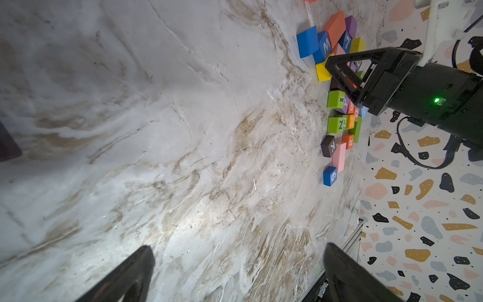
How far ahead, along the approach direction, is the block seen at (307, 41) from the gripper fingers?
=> about 8.3 inches
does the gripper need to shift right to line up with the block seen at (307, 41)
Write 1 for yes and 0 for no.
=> 1
